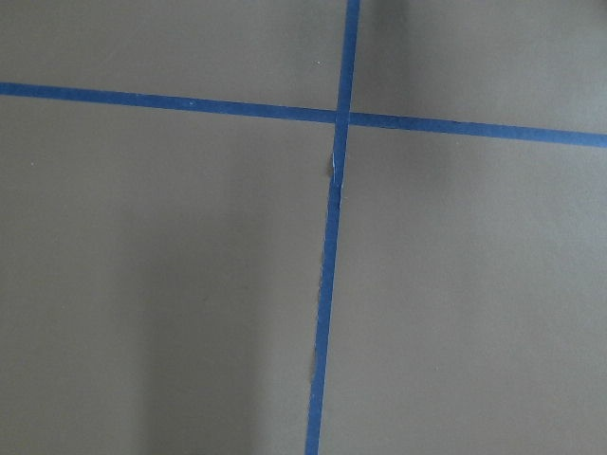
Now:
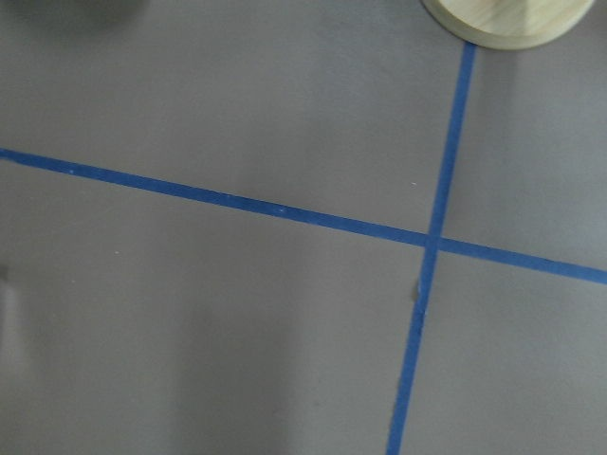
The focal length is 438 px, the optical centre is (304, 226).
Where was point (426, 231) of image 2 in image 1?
[335, 108]
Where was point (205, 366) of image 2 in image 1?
[134, 263]
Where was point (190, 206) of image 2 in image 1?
[102, 109]
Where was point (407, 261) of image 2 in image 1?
[319, 139]
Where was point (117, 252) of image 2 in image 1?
[36, 163]
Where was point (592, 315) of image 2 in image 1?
[502, 170]
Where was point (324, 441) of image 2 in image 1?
[257, 321]
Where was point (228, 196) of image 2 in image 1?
[138, 96]
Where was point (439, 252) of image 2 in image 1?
[349, 127]
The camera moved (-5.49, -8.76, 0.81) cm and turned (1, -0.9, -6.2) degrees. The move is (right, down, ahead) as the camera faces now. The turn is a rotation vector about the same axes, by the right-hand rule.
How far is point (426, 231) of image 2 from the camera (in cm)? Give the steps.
In image 1: (335, 108)
Lens distortion: small
Without the rotation = (335, 108) rotated by (-1, 0.9, 6.2) degrees = (354, 120)
Disparity in y = 120 - 231 = -111 px
Pixels from centre = 120 - 226 = -106 px
Depth = (focal length × move down - pixels from centre × move ahead) / disparity = (438 × (-8.76) - (-106) × 0.81) / (-111) = (-3836.88 - (-85.86)) / (-111) = -3751.02 / (-111) = 33.8 cm
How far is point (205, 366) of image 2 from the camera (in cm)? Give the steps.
In image 1: (134, 263)
Lens distortion: small
Without the rotation = (134, 263) rotated by (-1, 0.9, 6.2) degrees = (138, 252)
Disparity in y = 252 - 366 = -114 px
Pixels from centre = 252 - 226 = 26 px
Depth = (focal length × move down - pixels from centre × move ahead) / disparity = (438 × (-8.76) - 26 × 0.81) / (-114) = (-3836.88 - 21.06) / (-114) = -3857.94 / (-114) = 33.8 cm
